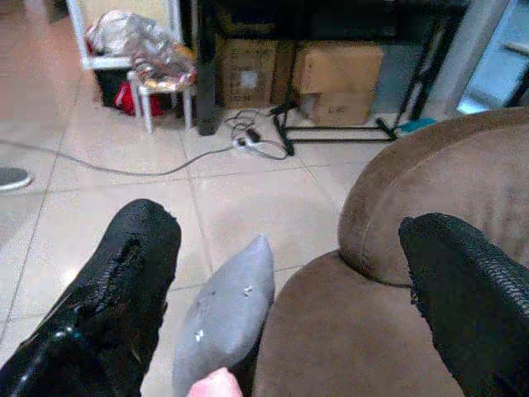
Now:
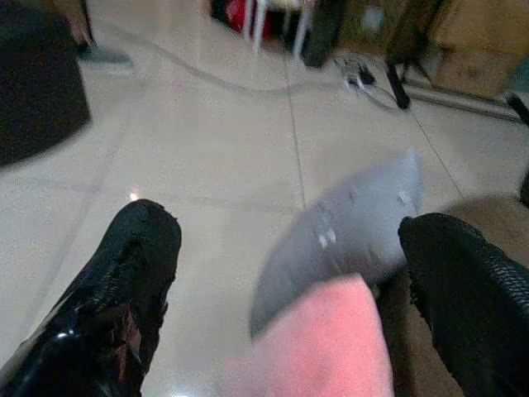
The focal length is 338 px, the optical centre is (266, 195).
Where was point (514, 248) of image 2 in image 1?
[325, 310]
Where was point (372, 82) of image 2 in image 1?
[259, 139]
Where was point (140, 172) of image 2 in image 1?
[53, 290]
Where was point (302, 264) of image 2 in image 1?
[190, 358]
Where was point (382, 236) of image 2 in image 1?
[230, 331]
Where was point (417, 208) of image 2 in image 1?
[263, 291]
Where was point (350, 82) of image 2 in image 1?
[241, 144]
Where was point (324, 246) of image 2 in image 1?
[199, 343]
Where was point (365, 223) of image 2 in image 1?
[221, 321]
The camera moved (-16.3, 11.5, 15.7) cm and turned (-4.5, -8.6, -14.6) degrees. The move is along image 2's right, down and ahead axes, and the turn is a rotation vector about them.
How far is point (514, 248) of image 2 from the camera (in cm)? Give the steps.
Match in image 1: (325, 310)
Lens distortion: small
Without the rotation = (325, 310) rotated by (4.5, 8.6, 14.6) degrees = (348, 302)
Shift in x = 348 - 514 = -166 px
Pixels from centre = 348 - 266 = 82 px
Depth = (focal length * move right - pixels from centre * move ahead) / shift = (338 * (-16.3) - 82 * 15.7) / (-166) = (-5509.4 - 1287.4) / (-166) = -6796.8 / (-166) = 40.9 cm
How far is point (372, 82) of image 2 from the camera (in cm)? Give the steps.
Match in image 1: (259, 139)
Lens distortion: small
Without the rotation = (259, 139) rotated by (4.5, 8.6, 14.6) degrees = (328, 117)
Shift in x = 328 - 372 = -44 px
Pixels from centre = 328 - 266 = 62 px
Depth = (focal length * move right - pixels from centre * move ahead) / shift = (338 * (-16.3) - 62 * 15.7) / (-44) = (-5509.4 - 973.4) / (-44) = -6482.8 / (-44) = 147.3 cm
